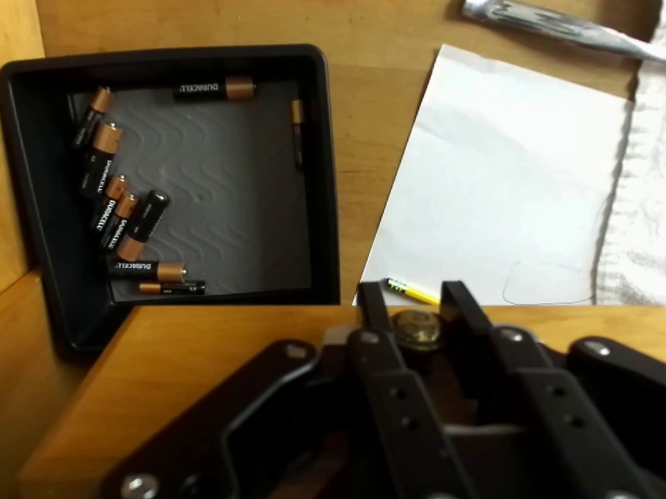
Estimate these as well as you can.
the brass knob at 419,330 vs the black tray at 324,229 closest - The brass knob
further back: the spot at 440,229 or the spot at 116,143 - The spot at 440,229
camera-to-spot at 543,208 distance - 0.345m
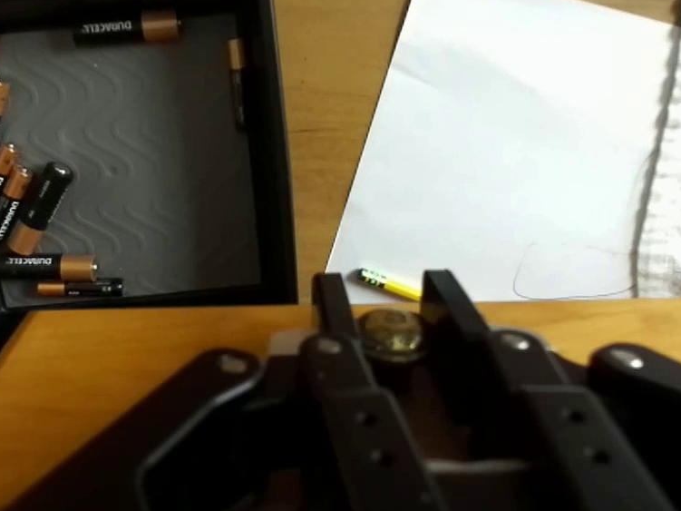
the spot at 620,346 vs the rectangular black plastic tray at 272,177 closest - The spot at 620,346
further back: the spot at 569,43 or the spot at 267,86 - The spot at 569,43
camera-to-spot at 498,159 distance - 0.346m
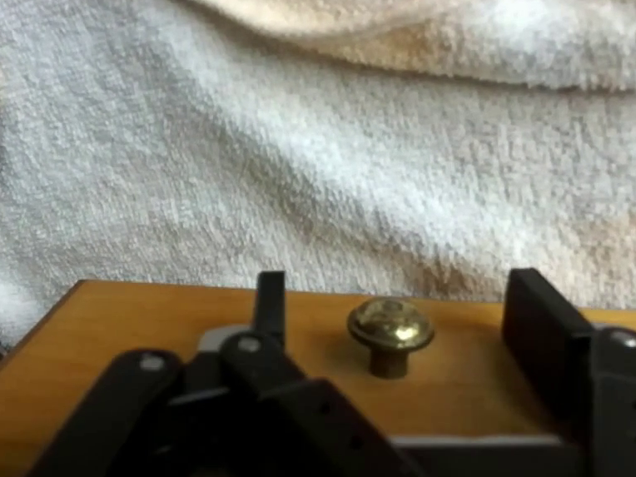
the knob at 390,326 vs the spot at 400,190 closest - The knob at 390,326
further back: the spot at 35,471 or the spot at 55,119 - The spot at 55,119
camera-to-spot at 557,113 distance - 0.166m
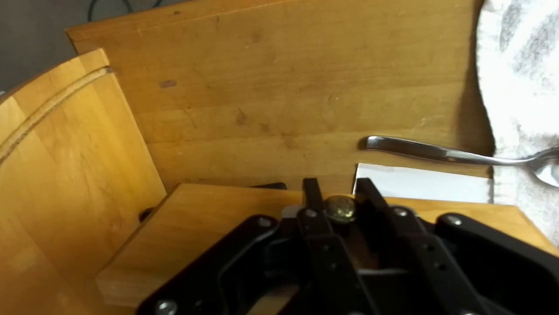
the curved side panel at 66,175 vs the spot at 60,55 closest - The curved side panel at 66,175
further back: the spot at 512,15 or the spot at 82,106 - The spot at 82,106
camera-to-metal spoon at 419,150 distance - 0.300m
